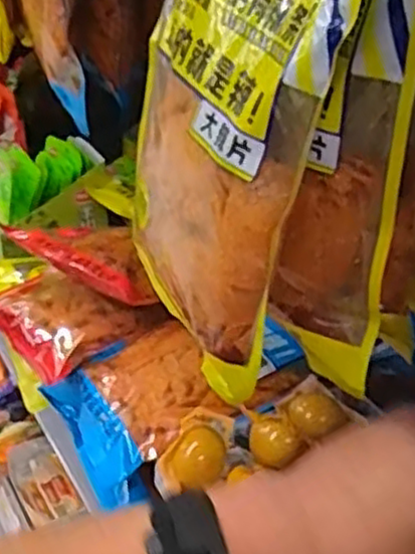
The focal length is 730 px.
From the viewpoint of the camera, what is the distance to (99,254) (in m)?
0.72

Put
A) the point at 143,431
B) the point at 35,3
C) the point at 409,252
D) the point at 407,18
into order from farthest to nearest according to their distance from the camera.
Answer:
the point at 35,3, the point at 143,431, the point at 409,252, the point at 407,18

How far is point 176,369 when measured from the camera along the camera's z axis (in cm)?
64.2

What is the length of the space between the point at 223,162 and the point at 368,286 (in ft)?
0.37

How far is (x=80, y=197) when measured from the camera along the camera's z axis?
0.88 metres

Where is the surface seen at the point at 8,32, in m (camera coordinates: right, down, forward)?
(-0.241, -0.295, 0.893)

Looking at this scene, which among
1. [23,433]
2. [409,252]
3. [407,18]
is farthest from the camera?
[23,433]

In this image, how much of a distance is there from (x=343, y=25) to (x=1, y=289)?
60.5 centimetres

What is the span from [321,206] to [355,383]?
0.12m

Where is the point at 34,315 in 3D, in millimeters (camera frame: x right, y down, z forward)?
(-172, 38, 731)

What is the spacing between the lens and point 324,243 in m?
0.43

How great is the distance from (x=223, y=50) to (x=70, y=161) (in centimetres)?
50.7

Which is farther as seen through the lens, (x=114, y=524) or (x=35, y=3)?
(x=35, y=3)

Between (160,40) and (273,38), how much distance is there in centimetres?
13.6

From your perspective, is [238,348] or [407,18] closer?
[407,18]

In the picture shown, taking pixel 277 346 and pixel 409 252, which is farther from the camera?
pixel 277 346

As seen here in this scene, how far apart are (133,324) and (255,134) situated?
368 millimetres

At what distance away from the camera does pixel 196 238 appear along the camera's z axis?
43.9 centimetres

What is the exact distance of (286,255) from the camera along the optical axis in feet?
1.48

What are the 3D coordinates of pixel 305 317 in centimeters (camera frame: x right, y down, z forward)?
(6.3, 2.6, 47.2)

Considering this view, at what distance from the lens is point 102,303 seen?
74.2cm

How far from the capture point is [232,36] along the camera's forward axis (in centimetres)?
41.0

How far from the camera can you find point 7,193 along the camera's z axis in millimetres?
887
